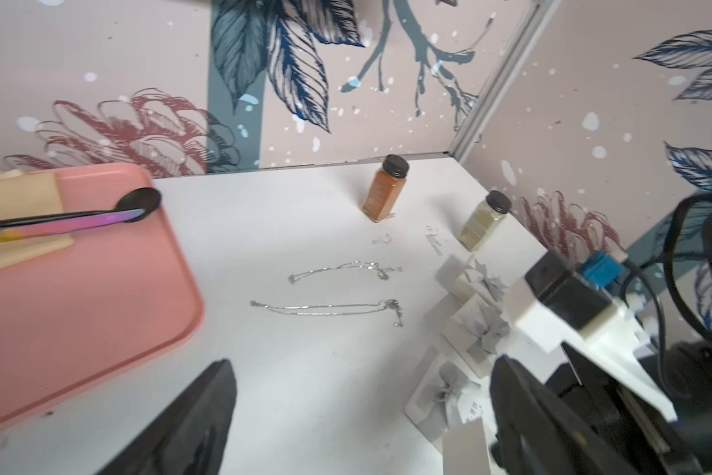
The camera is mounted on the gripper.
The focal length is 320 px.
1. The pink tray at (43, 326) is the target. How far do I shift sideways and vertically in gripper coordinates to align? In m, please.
left 0.283 m, then down 0.137 m
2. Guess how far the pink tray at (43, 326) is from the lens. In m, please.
0.280 m
